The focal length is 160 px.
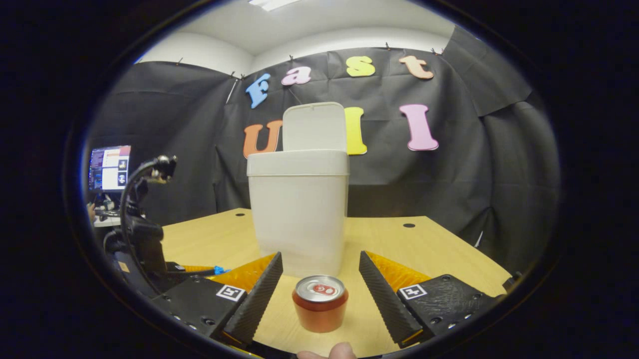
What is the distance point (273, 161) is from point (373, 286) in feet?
0.82

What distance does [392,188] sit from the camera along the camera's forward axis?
699mm

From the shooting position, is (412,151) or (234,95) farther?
(234,95)

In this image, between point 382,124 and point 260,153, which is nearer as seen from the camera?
point 260,153

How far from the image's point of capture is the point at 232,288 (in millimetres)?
62

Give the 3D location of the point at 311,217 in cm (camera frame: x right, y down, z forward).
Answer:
(-1.6, 6.2, 26.6)

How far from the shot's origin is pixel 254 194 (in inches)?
10.99

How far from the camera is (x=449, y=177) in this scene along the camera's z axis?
0.59 meters

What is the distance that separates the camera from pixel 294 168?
25.8cm

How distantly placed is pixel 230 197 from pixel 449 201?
1356 millimetres

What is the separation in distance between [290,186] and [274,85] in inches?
43.90

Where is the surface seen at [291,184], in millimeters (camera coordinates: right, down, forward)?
(-49, -2, 262)

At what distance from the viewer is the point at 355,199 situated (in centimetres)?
75.3

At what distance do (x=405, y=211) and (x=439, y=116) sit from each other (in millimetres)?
599

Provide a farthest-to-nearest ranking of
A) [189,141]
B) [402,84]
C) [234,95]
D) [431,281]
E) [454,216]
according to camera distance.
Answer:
[234,95]
[189,141]
[402,84]
[454,216]
[431,281]

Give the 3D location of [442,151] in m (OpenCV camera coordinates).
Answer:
(0.597, -0.187, 0.589)

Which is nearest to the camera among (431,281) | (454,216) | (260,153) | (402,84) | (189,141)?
(431,281)

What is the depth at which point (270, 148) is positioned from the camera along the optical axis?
0.91 metres

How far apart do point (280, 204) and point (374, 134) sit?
25.67 inches

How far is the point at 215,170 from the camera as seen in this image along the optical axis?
3.316 ft

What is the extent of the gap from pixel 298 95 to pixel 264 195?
90.0 cm

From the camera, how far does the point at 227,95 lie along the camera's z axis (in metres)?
1.04

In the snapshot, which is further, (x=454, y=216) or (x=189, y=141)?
(x=189, y=141)
